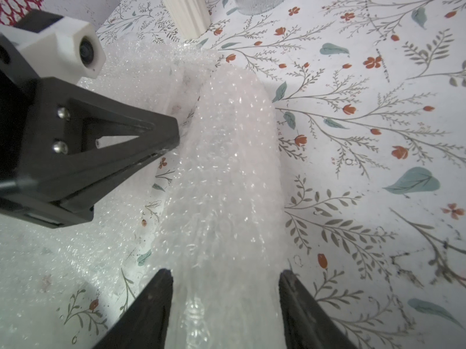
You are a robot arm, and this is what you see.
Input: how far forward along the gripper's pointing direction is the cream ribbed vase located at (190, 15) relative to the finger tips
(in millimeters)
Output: 311
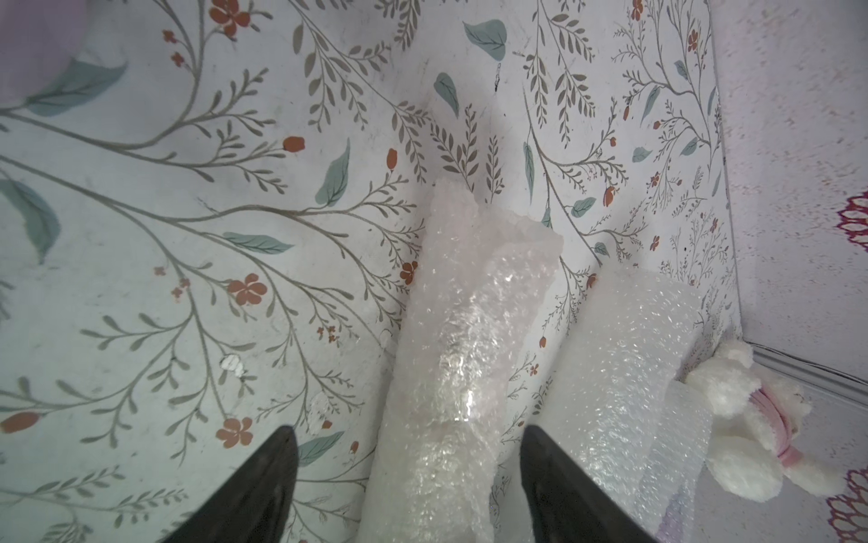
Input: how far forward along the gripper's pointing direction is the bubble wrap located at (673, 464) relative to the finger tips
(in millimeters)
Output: 150
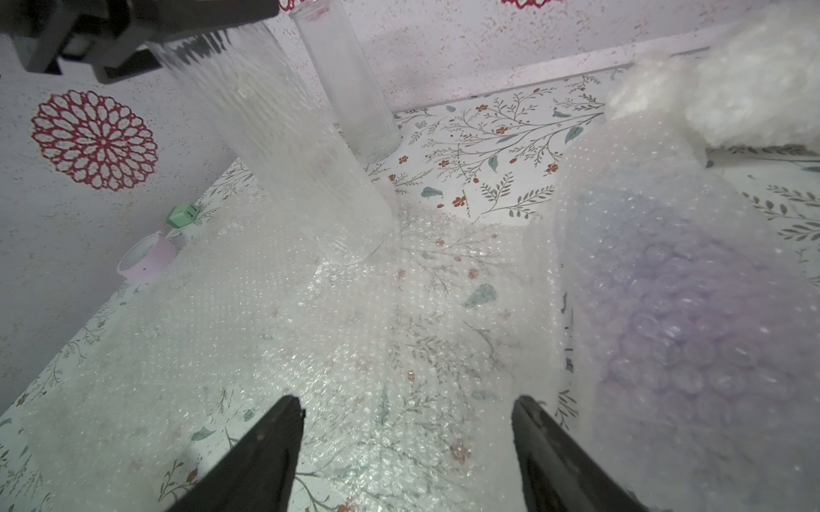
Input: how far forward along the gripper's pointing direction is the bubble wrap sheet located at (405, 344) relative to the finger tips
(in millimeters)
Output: 136
